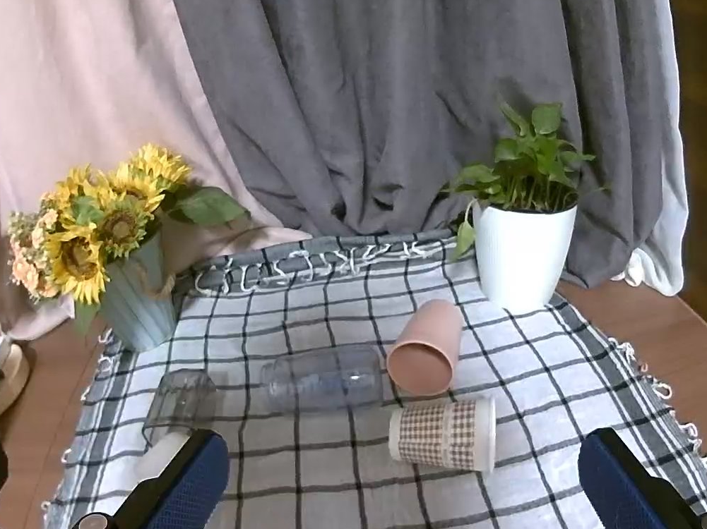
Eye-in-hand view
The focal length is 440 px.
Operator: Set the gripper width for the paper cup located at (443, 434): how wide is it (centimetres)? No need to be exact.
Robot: 6 cm.
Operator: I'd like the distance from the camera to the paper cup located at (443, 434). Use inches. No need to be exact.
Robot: 14 in.
